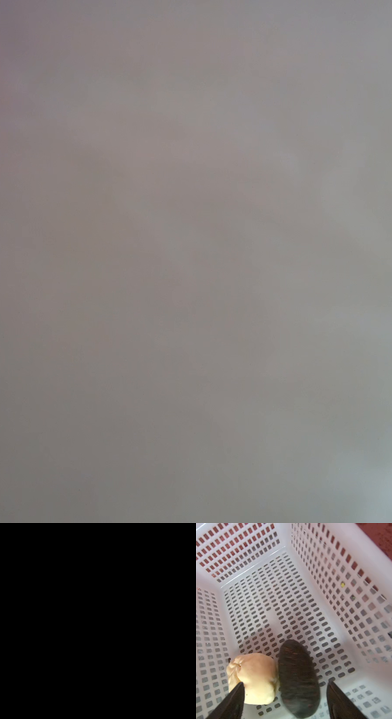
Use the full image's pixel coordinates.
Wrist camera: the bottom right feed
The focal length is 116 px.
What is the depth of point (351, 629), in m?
0.16
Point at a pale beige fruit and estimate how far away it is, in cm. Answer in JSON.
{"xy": [254, 676], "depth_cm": 15.2}
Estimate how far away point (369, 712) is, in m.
0.12
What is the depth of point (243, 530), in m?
0.21
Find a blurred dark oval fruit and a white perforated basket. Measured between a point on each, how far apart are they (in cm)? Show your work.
Blurred dark oval fruit: pixel (298, 679), depth ~ 13.7 cm
White perforated basket: pixel (246, 558), depth ~ 25.2 cm
Gap across the image ~ 21.9 cm
Depth gap = 25.2 - 13.7 = 11.5 cm
Total distance = sqrt(gap across the image**2 + depth gap**2) = sqrt(21.9**2 + 11.5**2) = 24.7 cm
